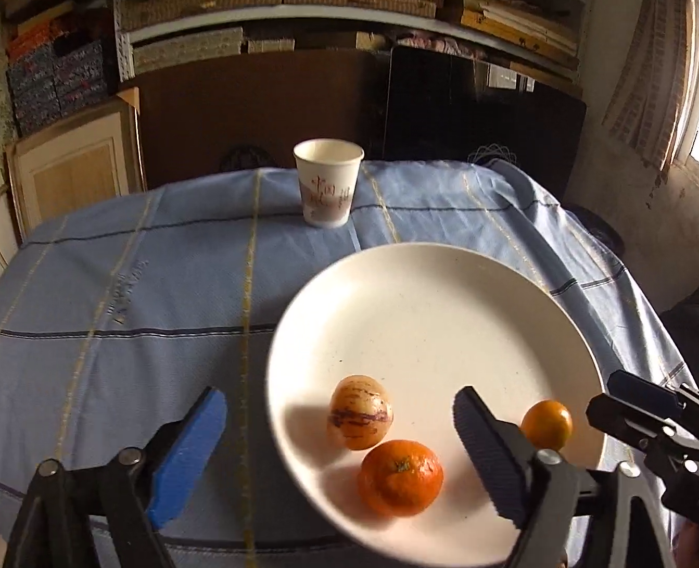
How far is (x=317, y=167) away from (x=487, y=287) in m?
0.197

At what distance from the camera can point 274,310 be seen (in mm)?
264

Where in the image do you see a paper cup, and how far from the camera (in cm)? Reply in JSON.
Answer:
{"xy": [326, 182], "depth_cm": 31.0}

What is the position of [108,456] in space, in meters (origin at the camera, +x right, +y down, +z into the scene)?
(-0.169, 0.118, 0.152)

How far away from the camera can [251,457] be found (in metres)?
0.174

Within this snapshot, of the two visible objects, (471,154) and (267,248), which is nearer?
(267,248)

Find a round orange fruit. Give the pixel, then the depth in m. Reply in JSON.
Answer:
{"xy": [546, 424], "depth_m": 0.163}

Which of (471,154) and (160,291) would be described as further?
(471,154)

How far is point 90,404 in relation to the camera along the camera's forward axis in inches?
6.91

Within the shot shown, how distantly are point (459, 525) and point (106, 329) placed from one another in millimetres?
318

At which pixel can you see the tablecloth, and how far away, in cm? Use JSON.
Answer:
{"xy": [109, 328], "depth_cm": 22.9}

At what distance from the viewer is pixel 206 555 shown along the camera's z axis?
0.400ft

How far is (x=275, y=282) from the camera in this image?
0.287 metres

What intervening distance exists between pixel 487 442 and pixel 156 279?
0.309 m

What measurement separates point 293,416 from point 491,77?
1.253m

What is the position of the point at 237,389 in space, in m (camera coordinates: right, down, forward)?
(-0.079, 0.074, 0.208)

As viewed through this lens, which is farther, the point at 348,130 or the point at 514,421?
the point at 348,130

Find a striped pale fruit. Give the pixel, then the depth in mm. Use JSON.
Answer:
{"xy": [358, 411], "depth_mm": 157}

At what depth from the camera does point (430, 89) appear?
0.933 metres

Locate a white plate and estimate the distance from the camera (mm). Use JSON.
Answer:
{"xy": [447, 328], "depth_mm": 258}

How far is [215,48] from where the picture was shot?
0.805 metres

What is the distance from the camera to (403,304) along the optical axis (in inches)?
10.59

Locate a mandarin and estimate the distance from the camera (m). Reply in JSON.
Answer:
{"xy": [402, 476], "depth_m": 0.134}
